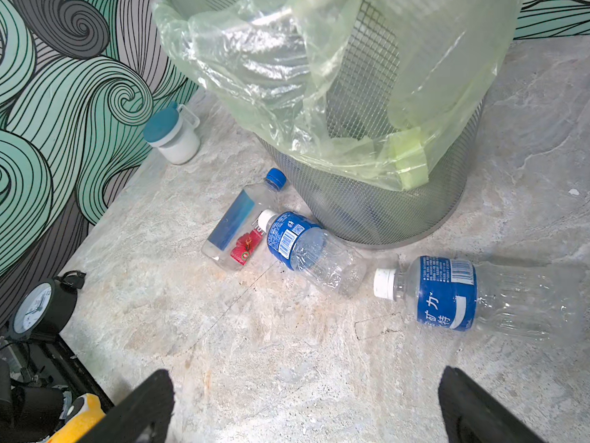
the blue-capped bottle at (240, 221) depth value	40.2 centimeters
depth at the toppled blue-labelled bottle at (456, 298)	24.1 centimeters
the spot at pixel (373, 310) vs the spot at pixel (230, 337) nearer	the spot at pixel (373, 310)
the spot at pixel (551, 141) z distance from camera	33.1 centimeters
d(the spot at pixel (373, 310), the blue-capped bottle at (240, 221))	20.8 centimeters
